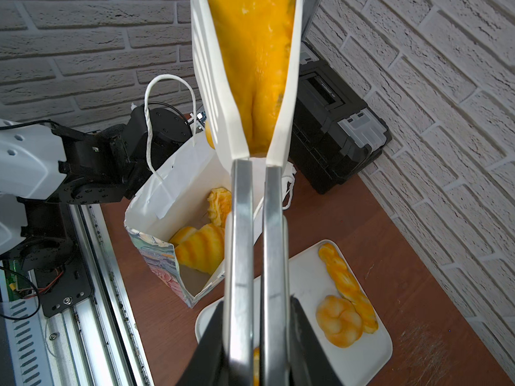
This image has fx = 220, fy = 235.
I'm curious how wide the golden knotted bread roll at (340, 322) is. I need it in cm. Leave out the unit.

8

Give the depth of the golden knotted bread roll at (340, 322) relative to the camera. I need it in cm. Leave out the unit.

45

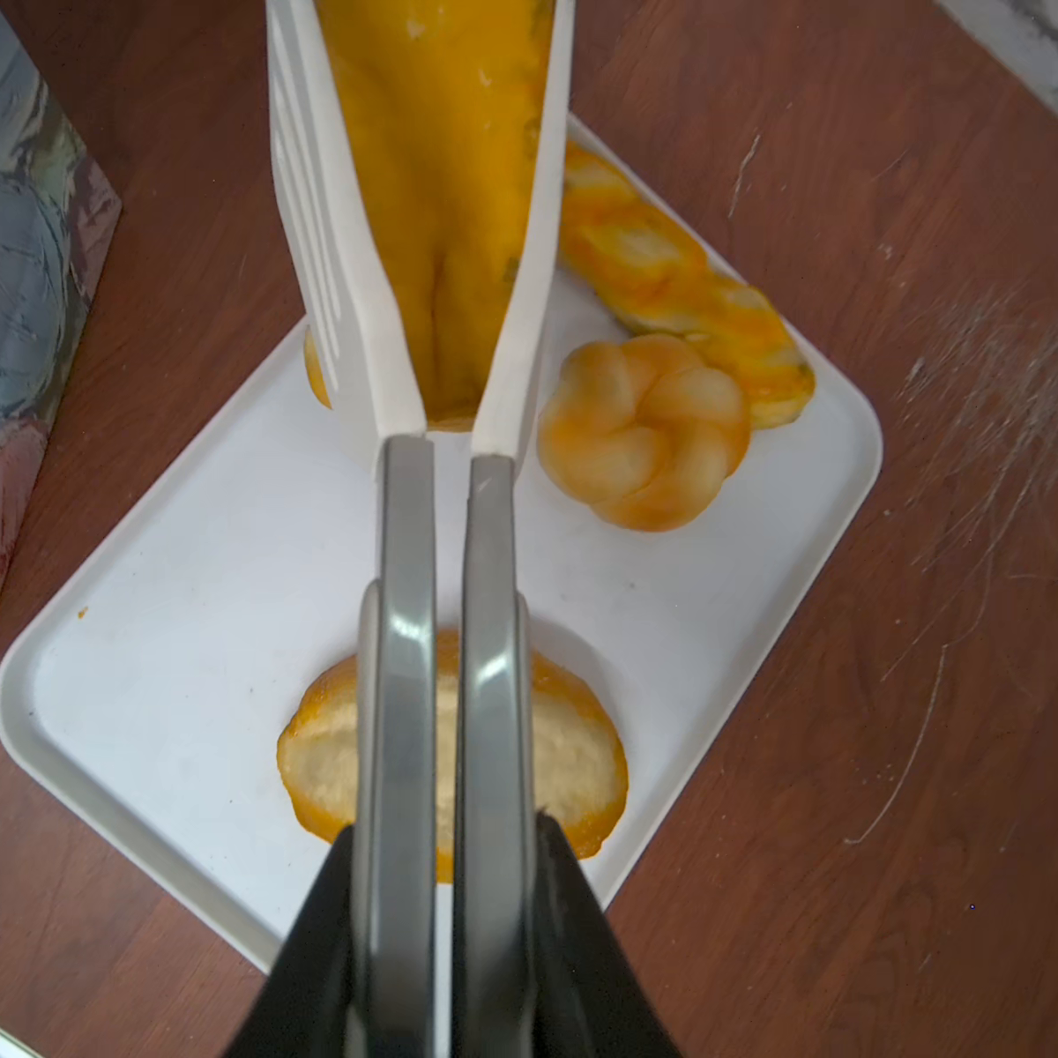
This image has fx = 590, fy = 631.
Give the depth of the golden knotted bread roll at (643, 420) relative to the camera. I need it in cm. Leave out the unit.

27

